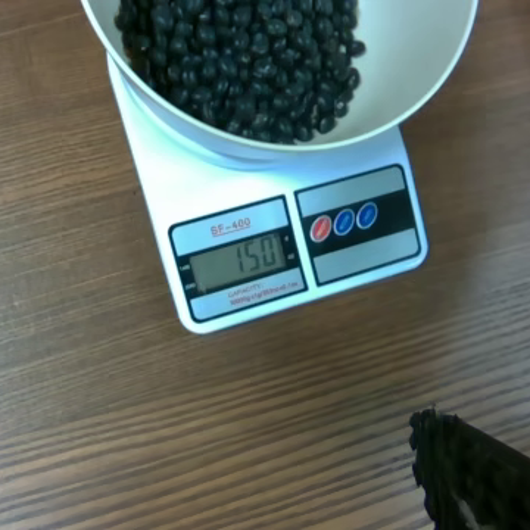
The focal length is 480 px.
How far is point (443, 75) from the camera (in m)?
0.189
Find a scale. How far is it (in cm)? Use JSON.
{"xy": [283, 234], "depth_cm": 26.5}
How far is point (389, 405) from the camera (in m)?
0.289
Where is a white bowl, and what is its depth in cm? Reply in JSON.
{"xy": [414, 31], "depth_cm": 22.4}
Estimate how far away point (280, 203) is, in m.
0.264
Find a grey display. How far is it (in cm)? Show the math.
Location: (251, 258)
Edge pixels: (195, 275), (282, 248)
Apparent span = sqrt((282 - 195)**2 + (275 - 248)**2) = 91 px
Real span ~ 5.1 cm
Depth = focal length * real span / apparent span = 480 * 5.1 / 91 = 26.9 cm
